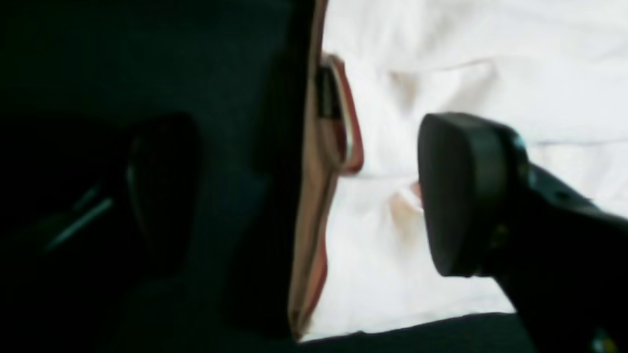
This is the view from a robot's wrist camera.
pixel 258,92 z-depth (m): 0.15
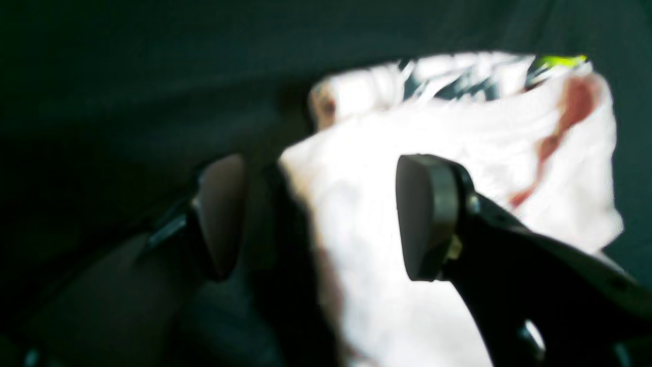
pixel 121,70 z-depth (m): 0.16
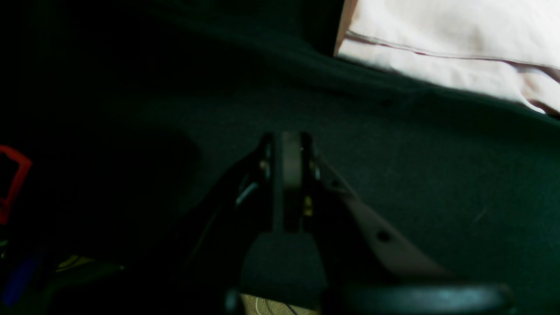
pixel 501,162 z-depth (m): 0.18
